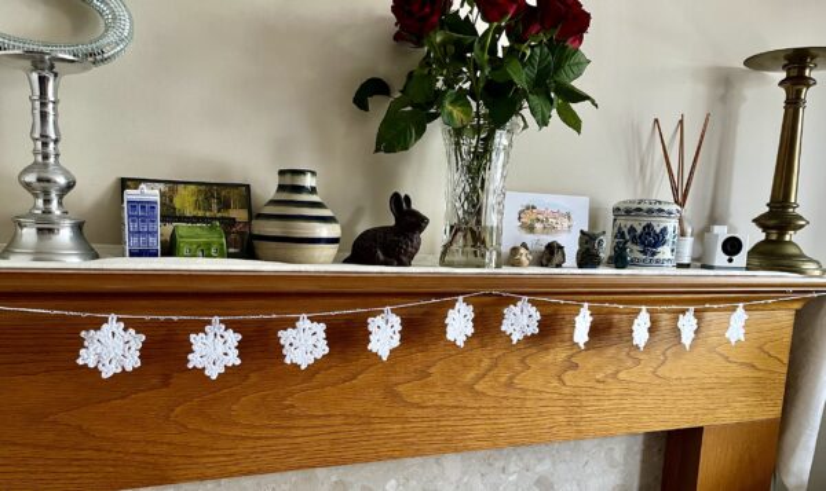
How wide is the black and white striped vase near [296, 223] from the gripper's point of view? (Unit: cm)

Approximately 10.5 centimetres.

Quick check: width of the white crocheted snowflake near [110, 348]? (Unit: cm)

Best guess: 6.7 centimetres.

What would a ruler say the small animal figurine near [391, 237] is, lengthwise? (Unit: cm)

I'd put the small animal figurine near [391, 237] at 11.0 centimetres.

Give me the longest visible dimension of the framed photo of buildings near [203, 209]. (Unit: cm)

Approximately 18.1 centimetres.

Is it the white crocheted snowflake near [110, 348] or the small animal figurine near [391, 237] that's farther from the camera?

It's the small animal figurine.

